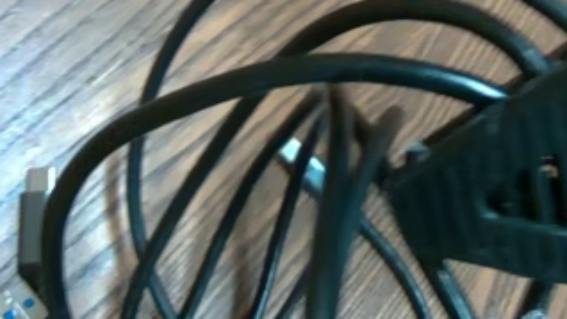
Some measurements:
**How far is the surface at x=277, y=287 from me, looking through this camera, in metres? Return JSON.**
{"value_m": 0.208}

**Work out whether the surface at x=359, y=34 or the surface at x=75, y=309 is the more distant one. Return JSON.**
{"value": "surface at x=359, y=34"}

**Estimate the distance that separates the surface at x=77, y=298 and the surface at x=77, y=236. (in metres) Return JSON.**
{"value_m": 0.018}

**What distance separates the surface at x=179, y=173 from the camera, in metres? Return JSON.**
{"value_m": 0.202}

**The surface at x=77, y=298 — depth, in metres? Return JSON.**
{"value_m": 0.182}

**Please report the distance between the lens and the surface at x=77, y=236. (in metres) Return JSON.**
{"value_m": 0.185}

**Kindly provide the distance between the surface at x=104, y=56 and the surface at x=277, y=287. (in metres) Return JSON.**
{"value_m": 0.098}

